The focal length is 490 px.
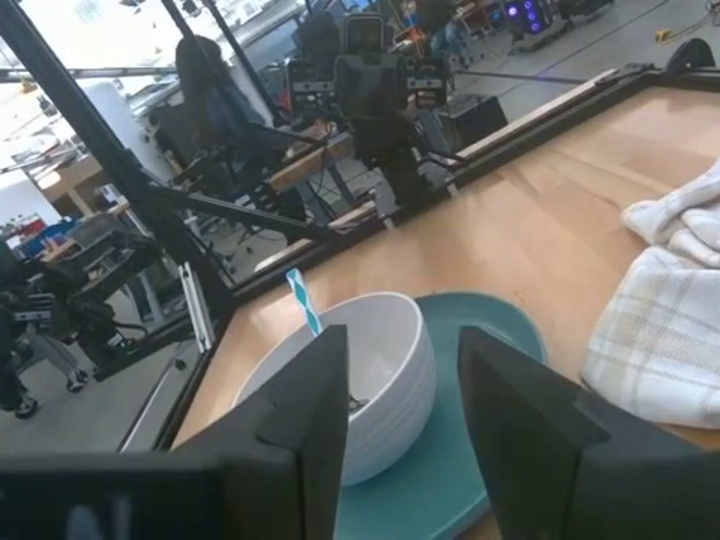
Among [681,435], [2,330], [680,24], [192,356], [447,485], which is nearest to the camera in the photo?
[681,435]

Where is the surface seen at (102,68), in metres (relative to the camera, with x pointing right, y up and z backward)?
(-2.123, 1.667, -4.014)

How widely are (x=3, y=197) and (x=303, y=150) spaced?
11.364ft

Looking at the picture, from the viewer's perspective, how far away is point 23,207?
418.7 centimetres

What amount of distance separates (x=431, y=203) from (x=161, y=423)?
469 millimetres

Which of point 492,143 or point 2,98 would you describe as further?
point 2,98

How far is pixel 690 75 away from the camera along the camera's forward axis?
1.930 ft

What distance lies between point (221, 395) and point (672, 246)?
475mm

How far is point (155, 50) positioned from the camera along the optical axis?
418.7cm

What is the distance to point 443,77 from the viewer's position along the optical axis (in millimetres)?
566

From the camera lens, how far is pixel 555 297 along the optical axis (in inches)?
15.39

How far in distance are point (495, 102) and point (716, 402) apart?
2.57 meters

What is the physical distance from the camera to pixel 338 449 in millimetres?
86

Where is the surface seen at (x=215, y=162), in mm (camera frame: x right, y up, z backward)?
(-625, 464, -2112)

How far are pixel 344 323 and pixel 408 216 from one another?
374 mm

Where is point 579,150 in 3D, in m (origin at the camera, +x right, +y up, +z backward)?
(0.280, 0.152, -0.614)

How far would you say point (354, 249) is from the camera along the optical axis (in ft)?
2.45

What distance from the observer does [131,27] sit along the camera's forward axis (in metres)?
4.10

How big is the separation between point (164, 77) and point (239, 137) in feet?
8.85

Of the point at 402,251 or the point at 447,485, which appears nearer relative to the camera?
the point at 447,485

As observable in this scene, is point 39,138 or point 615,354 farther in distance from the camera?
point 39,138

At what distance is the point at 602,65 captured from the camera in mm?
3817

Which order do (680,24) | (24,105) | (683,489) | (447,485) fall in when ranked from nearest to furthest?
1. (683,489)
2. (447,485)
3. (680,24)
4. (24,105)
